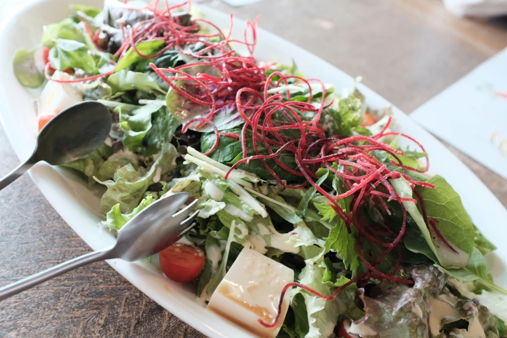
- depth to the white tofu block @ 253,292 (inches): 10.8
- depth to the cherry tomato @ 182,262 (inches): 11.2
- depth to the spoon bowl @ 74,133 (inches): 12.6
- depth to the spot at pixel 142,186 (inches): 12.5
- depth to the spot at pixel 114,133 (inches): 13.6
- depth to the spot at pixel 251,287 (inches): 10.9
